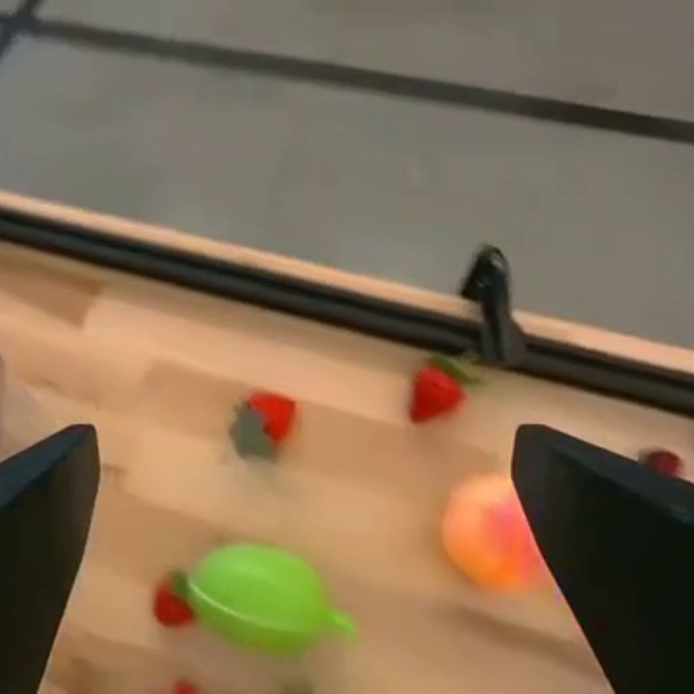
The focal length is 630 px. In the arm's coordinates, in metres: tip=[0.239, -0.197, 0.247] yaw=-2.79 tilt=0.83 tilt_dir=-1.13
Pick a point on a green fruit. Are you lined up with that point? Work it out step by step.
Green fruit: at (257, 598)
Spot straight below the gripper: (333, 592)
Error right in the image ~ -0.037 m
Error up in the image ~ -0.006 m
Image right, in the arm's axes = (cos(yaw), sin(yaw)) = (cos(-2.79), sin(-2.79)) = (-0.939, -0.344)
Image up, in the arm's axes = (-sin(yaw), cos(yaw)) = (0.344, -0.939)
Move = error right * image right + error up * image up = -0.037 * (-0.939, -0.344) + (-0.006) * (0.344, -0.939) = (0.033, 0.018) m
New position = tip + move = (0.239, -0.197) + (0.033, 0.018) = (0.272, -0.179) m
Distance to move = sqrt(0.033**2 + 0.018**2) = 0.038 m
Lined up (within 0.02 m)? 0.038 >= 0.02, so no
